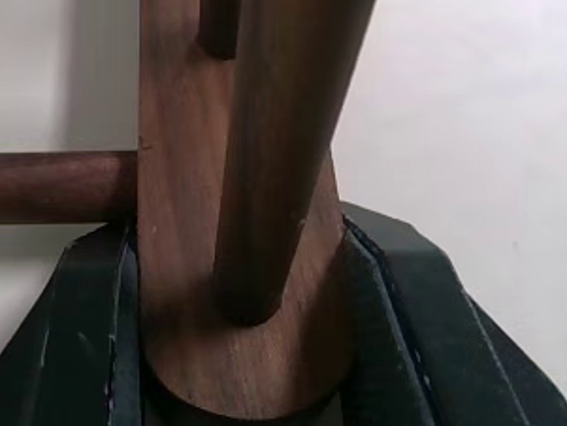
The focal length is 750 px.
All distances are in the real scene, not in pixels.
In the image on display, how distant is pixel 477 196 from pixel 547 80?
2.9 centimetres

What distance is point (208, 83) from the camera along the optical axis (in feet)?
0.324

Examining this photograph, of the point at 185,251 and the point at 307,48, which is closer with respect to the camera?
the point at 307,48

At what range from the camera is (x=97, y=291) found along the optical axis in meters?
0.075

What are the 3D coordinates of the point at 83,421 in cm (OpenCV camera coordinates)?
(-1.7, 1.8, 6.3)

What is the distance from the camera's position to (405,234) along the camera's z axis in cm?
8.8

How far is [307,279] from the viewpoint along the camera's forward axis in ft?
0.283

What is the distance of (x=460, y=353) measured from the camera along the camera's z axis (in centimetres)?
7.1

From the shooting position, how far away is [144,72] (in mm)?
100

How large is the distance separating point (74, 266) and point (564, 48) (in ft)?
0.327

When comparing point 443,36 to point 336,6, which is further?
point 443,36

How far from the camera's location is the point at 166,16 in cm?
10.5

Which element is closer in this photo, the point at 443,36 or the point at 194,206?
the point at 194,206

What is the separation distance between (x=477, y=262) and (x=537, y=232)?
0.011 m

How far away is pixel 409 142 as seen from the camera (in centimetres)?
12.4

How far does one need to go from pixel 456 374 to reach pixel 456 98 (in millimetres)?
70

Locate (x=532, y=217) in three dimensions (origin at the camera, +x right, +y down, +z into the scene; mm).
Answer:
(37, 1, 119)

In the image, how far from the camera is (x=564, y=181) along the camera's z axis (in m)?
0.123

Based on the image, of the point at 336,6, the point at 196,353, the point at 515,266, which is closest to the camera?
the point at 336,6

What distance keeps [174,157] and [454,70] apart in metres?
0.061

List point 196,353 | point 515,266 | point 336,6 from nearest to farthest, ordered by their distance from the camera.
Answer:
point 336,6 → point 196,353 → point 515,266

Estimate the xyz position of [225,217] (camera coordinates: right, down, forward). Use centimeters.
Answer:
(-0.6, 0.0, 7.2)
